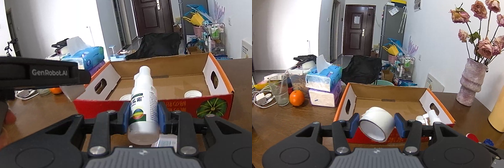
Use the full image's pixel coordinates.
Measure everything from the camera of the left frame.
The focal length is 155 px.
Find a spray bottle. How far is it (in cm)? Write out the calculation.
Position in the image: (143, 103)
Edges: (130, 105), (157, 106)
Size in the image = sqrt((157 - 130)^2 + (106 - 105)^2) = 27 px
Physical size ≈ 2.4 cm
Depth = focal length * physical size / size in the image = 155 * 2.4 / 27 = 13.8 cm
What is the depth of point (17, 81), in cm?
7.4
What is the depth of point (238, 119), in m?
0.261
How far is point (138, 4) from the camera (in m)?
4.499
